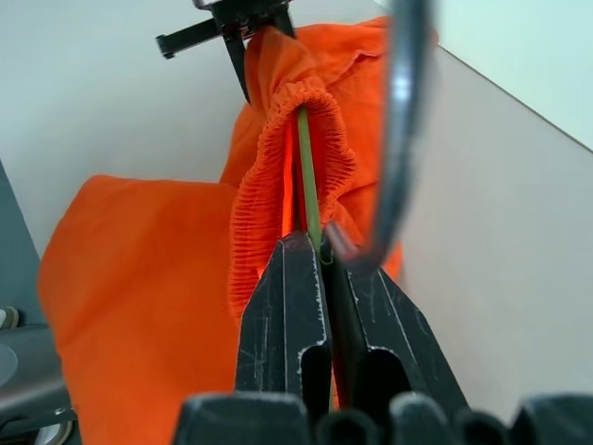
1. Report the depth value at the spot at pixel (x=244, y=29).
211 mm.
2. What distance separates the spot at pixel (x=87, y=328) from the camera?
244 mm.
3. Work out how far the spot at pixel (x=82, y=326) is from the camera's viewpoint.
244 mm.
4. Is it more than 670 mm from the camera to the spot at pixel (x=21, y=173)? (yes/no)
No.
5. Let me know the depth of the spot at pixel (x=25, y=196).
312 mm.
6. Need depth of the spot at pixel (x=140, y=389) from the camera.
222 mm.
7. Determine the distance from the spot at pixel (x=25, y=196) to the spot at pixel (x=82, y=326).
144 mm.
